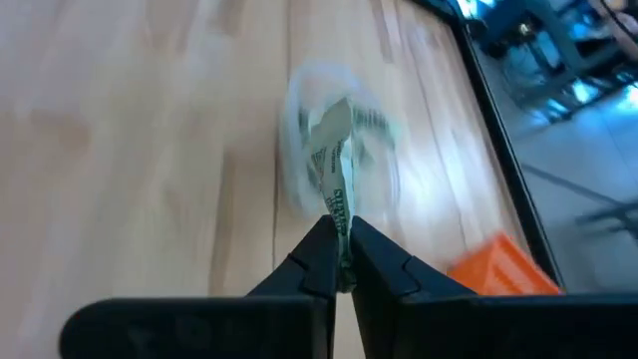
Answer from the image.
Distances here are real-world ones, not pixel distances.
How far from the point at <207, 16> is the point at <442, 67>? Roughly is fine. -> About 375 millimeters, straight-line.
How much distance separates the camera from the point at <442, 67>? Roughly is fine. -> It's 525 millimeters away.
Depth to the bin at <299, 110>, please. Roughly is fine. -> About 265 millimeters.
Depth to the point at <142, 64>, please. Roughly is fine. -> 252 millimeters.
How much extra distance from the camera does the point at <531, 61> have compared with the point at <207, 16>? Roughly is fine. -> The point at <531, 61> sits 2738 millimeters further back.
